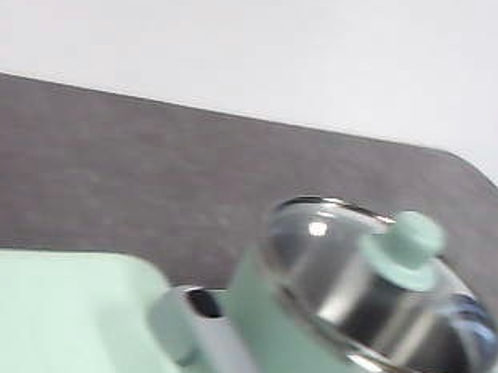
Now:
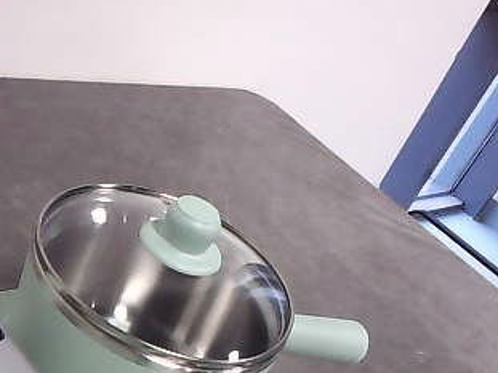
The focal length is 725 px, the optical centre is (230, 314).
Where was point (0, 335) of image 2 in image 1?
[221, 313]
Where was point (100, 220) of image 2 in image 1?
[317, 232]
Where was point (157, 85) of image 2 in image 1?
[360, 135]
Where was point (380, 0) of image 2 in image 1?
out of view
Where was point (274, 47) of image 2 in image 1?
[482, 110]
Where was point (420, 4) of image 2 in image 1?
out of view
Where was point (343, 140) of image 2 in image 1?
out of view
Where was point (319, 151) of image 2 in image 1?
out of view
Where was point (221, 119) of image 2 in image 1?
[419, 173]
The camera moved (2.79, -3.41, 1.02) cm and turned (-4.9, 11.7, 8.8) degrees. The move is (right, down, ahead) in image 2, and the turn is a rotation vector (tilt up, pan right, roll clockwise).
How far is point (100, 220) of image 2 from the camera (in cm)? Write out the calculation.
Same point in image 1: (317, 232)
Lens distortion: small
With the camera's turn undone = (317, 232) rotated by (4.9, -11.7, -8.8) degrees = (150, 168)
Parallax in y = 168 - 220 = -52 px
Pixels from centre = 168 - 314 = -146 px
Depth = (focal length × move down - pixels from centre × move ahead) / parallax = (725 × (-3.41) - (-146) × 1.02) / (-52) = (-2472.25 - (-148.92)) / (-52) = -2323.33 / (-52) = 44.7 cm
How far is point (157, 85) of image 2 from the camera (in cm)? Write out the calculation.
Same point in image 1: (360, 135)
Lens distortion: small
With the camera's turn undone = (360, 135) rotated by (4.9, -11.7, -8.8) degrees = (178, 63)
Parallax in y = 63 - 85 = -22 px
Pixels from centre = 63 - 314 = -251 px
Depth = (focal length × move down - pixels from centre × move ahead) / parallax = (725 × (-3.41) - (-251) × 1.02) / (-22) = (-2472.25 - (-256.02)) / (-22) = -2216.23 / (-22) = 100.7 cm
